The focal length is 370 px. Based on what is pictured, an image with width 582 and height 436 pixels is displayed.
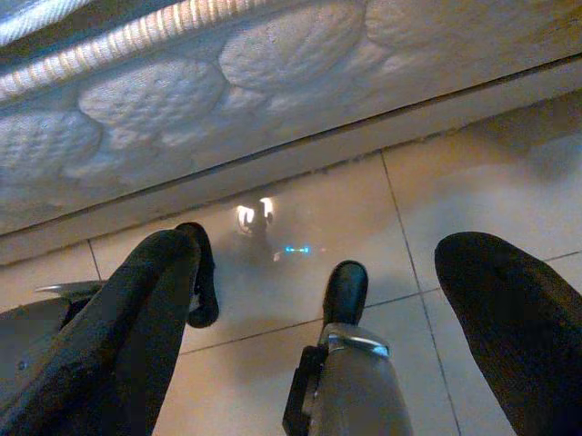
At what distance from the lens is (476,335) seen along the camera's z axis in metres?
0.086

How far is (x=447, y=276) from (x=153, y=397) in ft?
0.251

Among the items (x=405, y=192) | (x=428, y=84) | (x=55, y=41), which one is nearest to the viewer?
(x=55, y=41)

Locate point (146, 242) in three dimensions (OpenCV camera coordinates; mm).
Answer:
(-34, 6, 87)

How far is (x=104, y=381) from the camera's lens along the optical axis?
0.189 ft

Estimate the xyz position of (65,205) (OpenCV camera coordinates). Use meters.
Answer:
(-0.199, -0.008, 0.325)

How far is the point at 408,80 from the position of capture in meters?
0.242

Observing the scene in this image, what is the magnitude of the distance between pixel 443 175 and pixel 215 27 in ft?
1.805

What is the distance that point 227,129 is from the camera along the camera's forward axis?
23.9cm

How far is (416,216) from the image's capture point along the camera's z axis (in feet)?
2.014

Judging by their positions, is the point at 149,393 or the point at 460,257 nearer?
the point at 149,393

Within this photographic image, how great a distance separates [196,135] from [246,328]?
481mm

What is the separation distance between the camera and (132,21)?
0.124 metres

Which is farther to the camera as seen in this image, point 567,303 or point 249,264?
point 249,264

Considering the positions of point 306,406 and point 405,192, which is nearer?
point 306,406

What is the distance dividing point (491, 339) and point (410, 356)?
60.5 cm

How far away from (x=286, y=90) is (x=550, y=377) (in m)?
0.176

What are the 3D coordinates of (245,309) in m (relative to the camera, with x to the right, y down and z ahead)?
(-0.080, 0.165, 0.644)

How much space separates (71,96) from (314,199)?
48.9 cm

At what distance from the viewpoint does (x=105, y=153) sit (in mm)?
221

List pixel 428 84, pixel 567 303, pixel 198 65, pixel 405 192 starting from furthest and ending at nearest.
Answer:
pixel 405 192 > pixel 428 84 > pixel 198 65 > pixel 567 303

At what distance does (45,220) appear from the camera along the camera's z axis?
363 mm

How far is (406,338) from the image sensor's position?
0.622 metres
